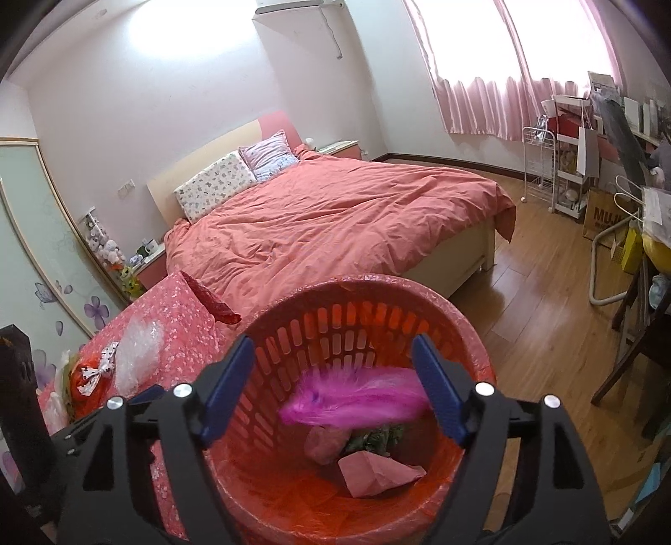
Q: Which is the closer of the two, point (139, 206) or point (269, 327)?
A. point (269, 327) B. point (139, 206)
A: A
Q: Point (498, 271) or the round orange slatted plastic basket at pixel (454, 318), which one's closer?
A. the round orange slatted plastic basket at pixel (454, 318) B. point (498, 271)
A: A
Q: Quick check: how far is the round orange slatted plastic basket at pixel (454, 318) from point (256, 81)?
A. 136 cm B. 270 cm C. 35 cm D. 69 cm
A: B
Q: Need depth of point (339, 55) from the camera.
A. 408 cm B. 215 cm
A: B
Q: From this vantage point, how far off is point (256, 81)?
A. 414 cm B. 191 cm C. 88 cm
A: B
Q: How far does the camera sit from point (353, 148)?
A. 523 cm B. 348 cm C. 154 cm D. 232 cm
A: D
